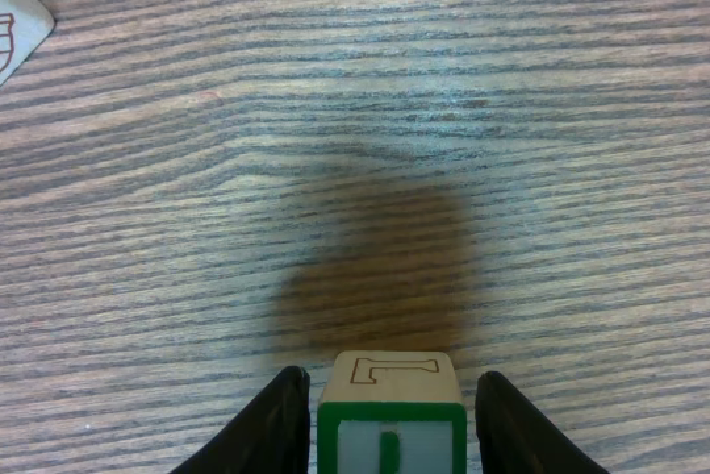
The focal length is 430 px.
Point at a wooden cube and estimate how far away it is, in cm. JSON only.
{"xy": [391, 412], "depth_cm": 7.3}
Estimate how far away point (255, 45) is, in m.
0.107
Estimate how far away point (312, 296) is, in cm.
11.1
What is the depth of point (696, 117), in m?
0.110
